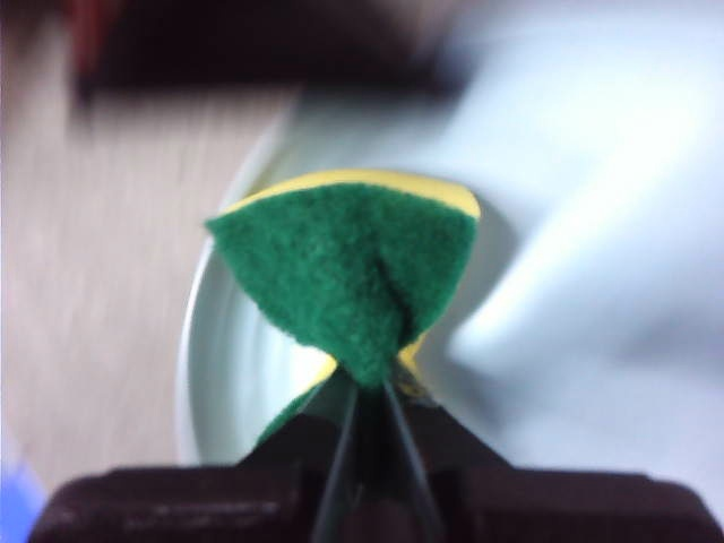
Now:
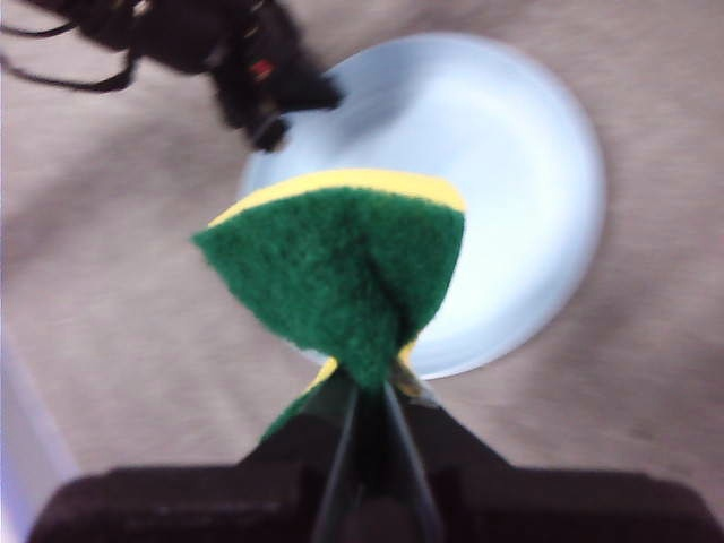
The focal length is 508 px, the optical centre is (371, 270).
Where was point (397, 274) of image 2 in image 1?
moved
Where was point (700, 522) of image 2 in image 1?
on the gripper
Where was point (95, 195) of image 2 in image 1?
[11, 80]
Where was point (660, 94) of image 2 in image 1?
out of view
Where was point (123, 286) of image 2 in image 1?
[50, 211]
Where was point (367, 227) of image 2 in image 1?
moved
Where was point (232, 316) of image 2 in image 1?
[197, 260]
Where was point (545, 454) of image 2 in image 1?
hidden
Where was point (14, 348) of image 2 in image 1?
out of view
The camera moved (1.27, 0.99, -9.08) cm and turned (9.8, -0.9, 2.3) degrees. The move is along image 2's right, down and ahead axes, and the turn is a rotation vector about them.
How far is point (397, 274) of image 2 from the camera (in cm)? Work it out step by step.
Same point in image 1: it moved, so can't triangulate
Depth by eye ≈ 10.9 cm
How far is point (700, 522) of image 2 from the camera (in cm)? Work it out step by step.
Same point in image 1: it moves with the camera, so can't triangulate
Depth by eye ≈ 5.4 cm
